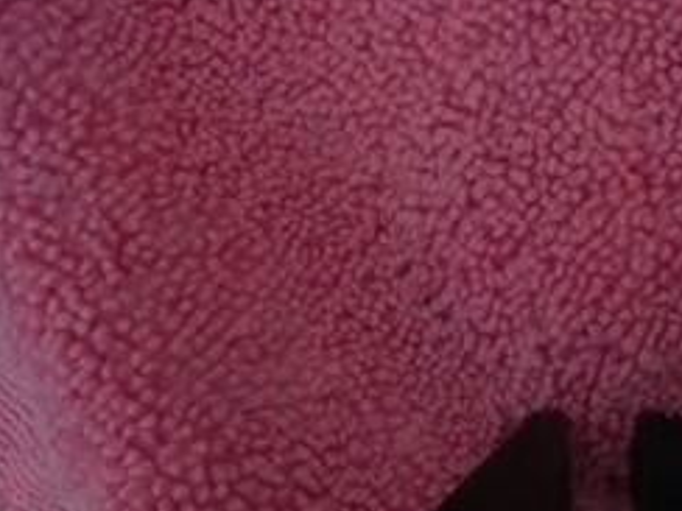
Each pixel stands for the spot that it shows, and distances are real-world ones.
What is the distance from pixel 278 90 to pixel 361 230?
0.020 meters

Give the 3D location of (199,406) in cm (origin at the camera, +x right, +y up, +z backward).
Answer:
(-1.7, -1.9, -12.1)

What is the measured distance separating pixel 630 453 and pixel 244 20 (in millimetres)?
69

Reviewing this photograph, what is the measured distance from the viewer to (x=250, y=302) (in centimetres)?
11.9

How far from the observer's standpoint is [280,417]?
0.117m

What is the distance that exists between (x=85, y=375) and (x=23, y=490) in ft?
0.080

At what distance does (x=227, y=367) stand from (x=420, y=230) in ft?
0.104

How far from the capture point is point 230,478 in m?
0.119

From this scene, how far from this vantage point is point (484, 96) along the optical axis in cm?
10.0

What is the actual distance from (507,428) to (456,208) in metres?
0.026

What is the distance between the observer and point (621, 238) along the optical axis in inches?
3.70

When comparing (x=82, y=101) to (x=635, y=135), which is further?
(x=82, y=101)

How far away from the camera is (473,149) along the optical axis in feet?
0.332

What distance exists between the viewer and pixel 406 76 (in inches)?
4.11

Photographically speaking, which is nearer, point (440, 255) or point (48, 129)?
point (440, 255)

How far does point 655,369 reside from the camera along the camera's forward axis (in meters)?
0.094

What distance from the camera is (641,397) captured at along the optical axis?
3.75 inches

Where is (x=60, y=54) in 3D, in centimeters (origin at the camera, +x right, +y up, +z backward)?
(-3.4, 2.5, -12.5)

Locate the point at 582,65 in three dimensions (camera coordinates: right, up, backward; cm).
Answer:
(2.6, 2.0, -9.4)
